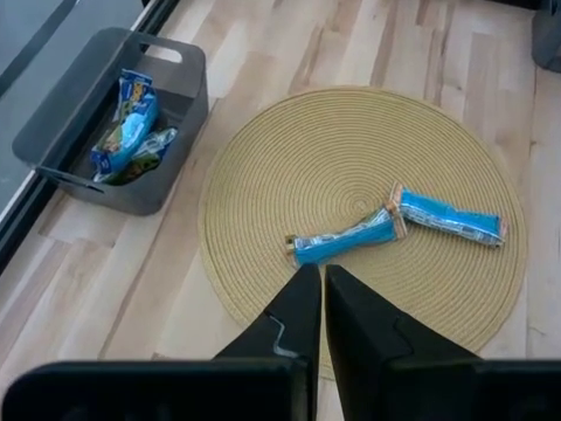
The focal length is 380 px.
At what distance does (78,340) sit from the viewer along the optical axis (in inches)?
14.37

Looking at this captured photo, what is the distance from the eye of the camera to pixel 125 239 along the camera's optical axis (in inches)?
16.22

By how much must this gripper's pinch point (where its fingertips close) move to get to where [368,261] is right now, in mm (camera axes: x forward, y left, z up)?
(294, -82, -34)

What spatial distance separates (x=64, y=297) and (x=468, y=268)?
0.42 meters

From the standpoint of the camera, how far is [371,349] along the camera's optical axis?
6.3 centimetres

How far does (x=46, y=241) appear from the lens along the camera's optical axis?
41.0 centimetres

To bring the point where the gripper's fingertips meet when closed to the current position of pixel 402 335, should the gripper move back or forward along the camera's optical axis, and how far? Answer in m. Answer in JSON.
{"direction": "back", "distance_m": 0.044}

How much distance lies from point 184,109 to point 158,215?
0.15m

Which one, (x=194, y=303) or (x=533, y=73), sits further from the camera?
(x=533, y=73)

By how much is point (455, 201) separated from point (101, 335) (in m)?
0.41

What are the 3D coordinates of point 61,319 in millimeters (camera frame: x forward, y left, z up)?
(374, 216, -108)

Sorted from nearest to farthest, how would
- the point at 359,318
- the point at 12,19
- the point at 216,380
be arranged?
the point at 216,380
the point at 359,318
the point at 12,19

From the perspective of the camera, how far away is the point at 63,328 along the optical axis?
37.0 centimetres

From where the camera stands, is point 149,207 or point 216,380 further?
point 149,207

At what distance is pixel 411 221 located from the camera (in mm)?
423

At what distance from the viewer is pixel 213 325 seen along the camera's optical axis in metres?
0.37

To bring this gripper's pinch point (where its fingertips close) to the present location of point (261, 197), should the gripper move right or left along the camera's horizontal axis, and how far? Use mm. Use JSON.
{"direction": "left", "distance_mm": 34}

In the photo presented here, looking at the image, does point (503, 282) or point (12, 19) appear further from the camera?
point (12, 19)

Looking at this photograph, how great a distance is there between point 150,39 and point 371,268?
1.188 feet

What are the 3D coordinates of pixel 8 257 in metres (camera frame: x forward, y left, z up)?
(0.396, 0.284, -0.050)

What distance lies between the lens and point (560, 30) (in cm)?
50.0

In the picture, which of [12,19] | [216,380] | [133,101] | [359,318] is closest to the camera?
[216,380]

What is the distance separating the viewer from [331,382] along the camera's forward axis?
1.156ft

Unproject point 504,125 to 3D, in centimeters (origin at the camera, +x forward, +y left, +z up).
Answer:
(49.0, -29.4, 11.1)

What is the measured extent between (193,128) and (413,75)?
312mm

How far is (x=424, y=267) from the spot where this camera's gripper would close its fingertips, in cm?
32.7

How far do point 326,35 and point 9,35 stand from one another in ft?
5.96
